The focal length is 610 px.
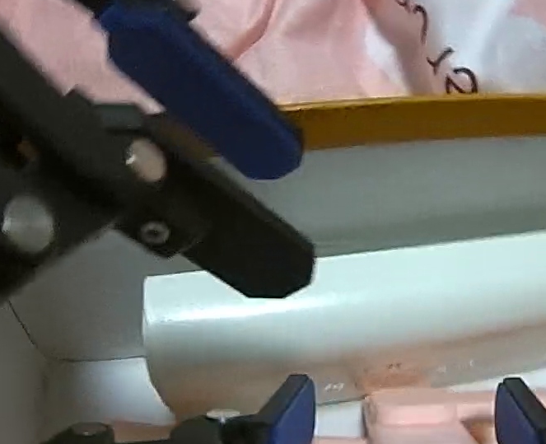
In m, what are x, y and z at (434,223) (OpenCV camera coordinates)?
(0.049, 0.000, 0.184)

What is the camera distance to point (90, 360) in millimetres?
231

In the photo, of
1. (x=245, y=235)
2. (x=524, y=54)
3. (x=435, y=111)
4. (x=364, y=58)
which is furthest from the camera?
(x=364, y=58)

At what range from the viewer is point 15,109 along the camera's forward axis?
0.078 metres

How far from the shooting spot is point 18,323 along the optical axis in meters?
0.212

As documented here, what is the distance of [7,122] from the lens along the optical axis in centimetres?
7.9

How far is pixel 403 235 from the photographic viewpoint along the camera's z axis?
7.35 inches

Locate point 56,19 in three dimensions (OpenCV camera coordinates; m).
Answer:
(-0.101, -0.089, 0.255)

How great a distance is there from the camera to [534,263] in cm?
17.9

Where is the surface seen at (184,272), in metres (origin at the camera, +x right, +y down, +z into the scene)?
(-0.027, 0.015, 0.187)

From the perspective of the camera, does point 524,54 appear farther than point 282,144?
Yes

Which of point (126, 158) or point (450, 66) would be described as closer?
point (126, 158)

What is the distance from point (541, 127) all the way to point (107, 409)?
178 mm

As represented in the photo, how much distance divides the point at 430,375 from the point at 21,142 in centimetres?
15.7

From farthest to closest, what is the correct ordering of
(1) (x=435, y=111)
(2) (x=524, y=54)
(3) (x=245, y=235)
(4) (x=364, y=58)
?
(4) (x=364, y=58)
(2) (x=524, y=54)
(1) (x=435, y=111)
(3) (x=245, y=235)

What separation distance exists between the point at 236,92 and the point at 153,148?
0.096ft

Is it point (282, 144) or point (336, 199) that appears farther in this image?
point (336, 199)

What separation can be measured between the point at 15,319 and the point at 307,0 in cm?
17.2

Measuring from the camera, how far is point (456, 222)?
185mm

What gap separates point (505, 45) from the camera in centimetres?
20.0

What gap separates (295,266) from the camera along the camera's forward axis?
12.6 centimetres

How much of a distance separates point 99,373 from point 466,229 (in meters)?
0.146

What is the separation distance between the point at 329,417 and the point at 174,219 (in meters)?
0.118
